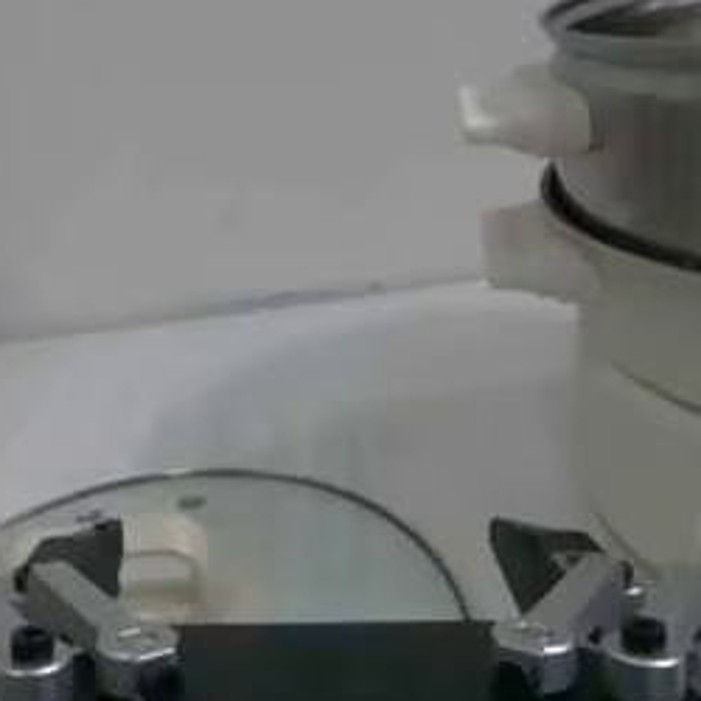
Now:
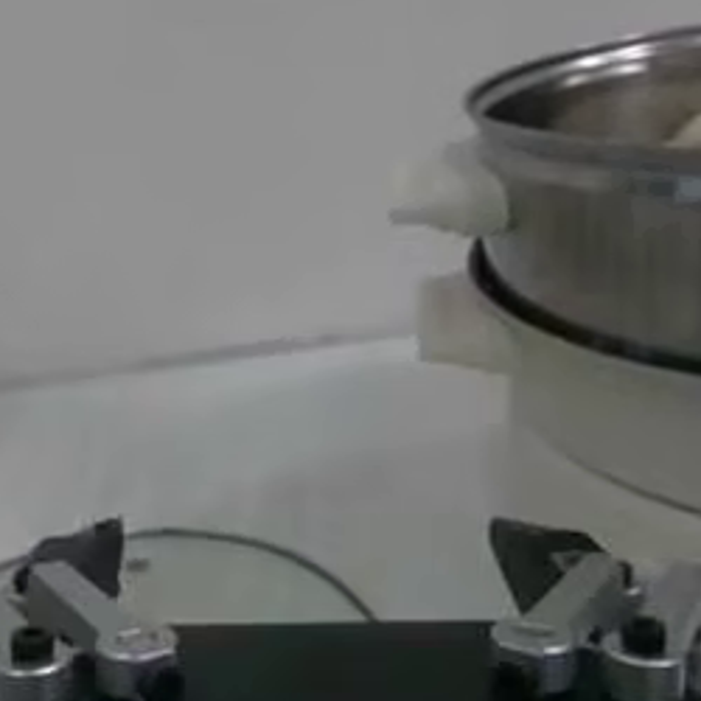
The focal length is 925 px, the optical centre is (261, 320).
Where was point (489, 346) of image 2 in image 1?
[563, 273]
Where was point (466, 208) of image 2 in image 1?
[546, 128]
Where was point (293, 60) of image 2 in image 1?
out of view
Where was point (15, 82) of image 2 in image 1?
[61, 21]
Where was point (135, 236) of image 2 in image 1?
[182, 180]
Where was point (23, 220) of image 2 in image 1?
[69, 163]
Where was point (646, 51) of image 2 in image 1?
out of view
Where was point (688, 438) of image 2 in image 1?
out of view
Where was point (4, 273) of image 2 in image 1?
[49, 217]
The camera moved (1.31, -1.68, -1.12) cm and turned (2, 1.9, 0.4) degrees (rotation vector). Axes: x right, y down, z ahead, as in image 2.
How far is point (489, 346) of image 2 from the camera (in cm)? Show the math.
In image 1: (563, 273)
Lens distortion: small
Without the rotation = (563, 273) rotated by (-2, -1.9, -0.4) degrees = (529, 304)
Parallax in y = 304 − 346 = -42 px
Pixels from centre = 304 − 320 = -16 px
Depth = (focal length × move down − pixels from centre × move ahead) ÷ parallax = (925 × (-1.68) − (-16) × (-1.12)) ÷ (-42) = (-1554 − 17.92) ÷ (-42) = -1571.92 ÷ (-42) = 37.4 cm
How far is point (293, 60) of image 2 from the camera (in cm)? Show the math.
In image 1: out of view, so can't triangulate
Depth ≈ 65.6 cm
